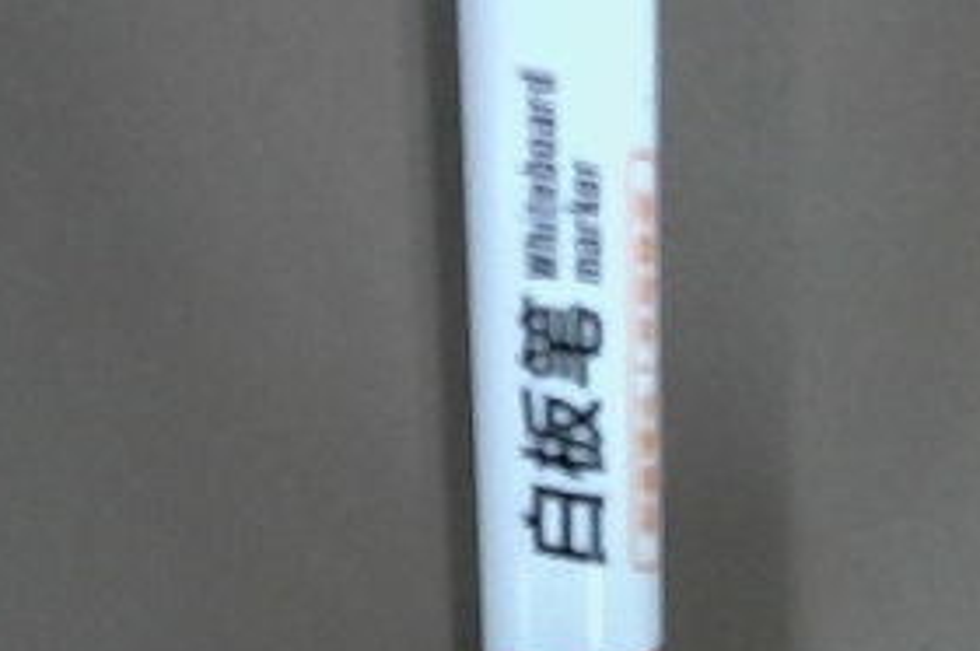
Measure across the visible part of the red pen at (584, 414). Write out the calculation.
Physical size ≈ 1.5 cm
Edge pixels: (473, 417), (659, 413)
Size in pixels = sqrt((659 - 473)^2 + (417 - 413)^2) = 186 px
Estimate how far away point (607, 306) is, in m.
0.124
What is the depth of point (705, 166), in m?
0.138
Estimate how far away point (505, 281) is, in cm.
12.5
